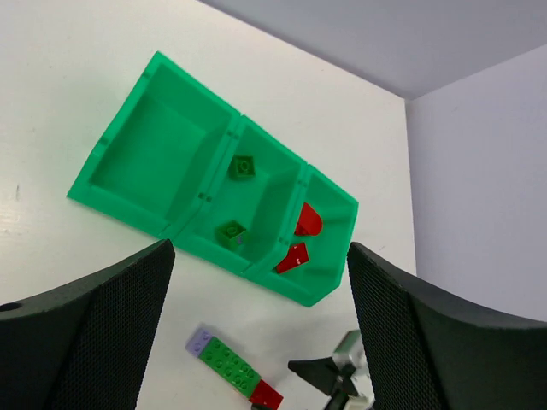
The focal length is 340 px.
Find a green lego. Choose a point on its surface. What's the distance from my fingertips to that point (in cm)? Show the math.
Where the fingertips would meet: at (259, 246), depth ≈ 14.9 cm
Green lego: at (232, 235), depth ≈ 45.5 cm
Ahead = object depth − fingertip depth = 45.5 − 14.9 = 30.6 cm
Right of the fingertips ≈ -4.8 cm
Down from the fingertips ≈ 2.1 cm
Straight-line distance = √(ahead² + right² + down²) = √(30.6² + (-4.8)² + 2.1²) = 31.0 cm
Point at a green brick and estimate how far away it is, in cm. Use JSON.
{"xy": [217, 354], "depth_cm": 41.4}
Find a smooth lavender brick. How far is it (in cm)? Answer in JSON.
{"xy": [202, 336], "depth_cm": 42.3}
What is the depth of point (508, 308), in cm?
63.0
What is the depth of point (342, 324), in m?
0.59
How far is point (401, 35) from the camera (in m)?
0.59
